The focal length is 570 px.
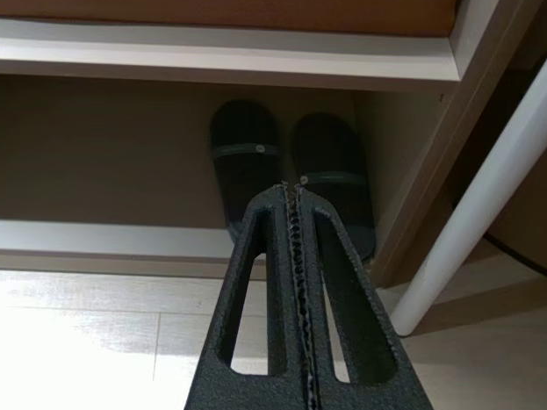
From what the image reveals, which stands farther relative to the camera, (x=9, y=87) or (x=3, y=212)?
(x=9, y=87)

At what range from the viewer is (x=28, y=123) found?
0.92m

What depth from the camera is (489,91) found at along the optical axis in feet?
1.84

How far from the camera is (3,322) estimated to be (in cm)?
79.8

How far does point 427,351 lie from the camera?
846 millimetres

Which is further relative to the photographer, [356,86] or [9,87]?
[9,87]

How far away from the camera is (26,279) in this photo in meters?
0.84

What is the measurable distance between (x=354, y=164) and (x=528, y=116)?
0.42 meters

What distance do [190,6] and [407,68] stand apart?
21.4 centimetres

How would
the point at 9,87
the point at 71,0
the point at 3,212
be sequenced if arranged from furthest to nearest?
the point at 9,87
the point at 3,212
the point at 71,0

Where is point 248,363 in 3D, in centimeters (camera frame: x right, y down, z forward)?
(-4.0, 23.1, 81.2)

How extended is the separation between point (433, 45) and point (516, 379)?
0.53 meters

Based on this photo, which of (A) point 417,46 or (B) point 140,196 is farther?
(B) point 140,196

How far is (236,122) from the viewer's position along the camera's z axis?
0.93 metres

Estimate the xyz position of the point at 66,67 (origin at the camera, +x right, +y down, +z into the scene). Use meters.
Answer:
(-0.197, -0.130, 0.528)

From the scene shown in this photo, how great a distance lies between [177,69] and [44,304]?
0.47 meters

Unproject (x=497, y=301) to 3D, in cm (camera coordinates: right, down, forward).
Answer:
(34.7, 15.3, 90.3)

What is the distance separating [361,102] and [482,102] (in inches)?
15.29

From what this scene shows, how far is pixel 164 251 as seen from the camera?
0.83m

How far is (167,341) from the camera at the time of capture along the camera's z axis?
32.08 inches

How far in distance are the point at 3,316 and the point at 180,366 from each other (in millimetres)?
275

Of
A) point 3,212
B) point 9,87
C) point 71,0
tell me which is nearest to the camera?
point 71,0

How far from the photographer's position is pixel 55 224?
2.740 ft
